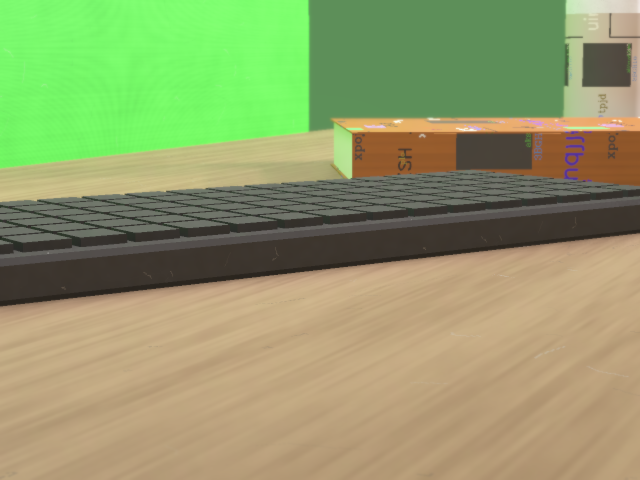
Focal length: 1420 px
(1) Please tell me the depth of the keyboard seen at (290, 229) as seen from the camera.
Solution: Approximately 475 mm
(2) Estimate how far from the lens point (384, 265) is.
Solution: Approximately 488 mm
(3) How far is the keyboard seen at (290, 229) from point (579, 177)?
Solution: Approximately 333 mm
